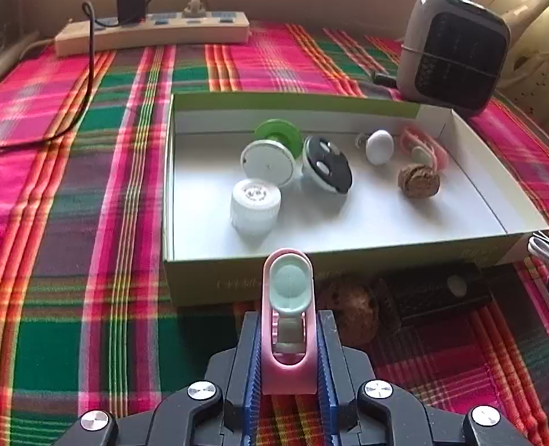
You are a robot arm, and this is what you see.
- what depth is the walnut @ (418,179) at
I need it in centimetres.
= 22
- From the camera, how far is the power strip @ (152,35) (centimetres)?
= 37
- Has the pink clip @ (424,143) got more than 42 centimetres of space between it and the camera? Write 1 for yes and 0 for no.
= 0
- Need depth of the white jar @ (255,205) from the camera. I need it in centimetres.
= 18
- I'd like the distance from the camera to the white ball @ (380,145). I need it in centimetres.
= 24
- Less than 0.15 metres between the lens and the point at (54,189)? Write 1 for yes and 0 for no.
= 0
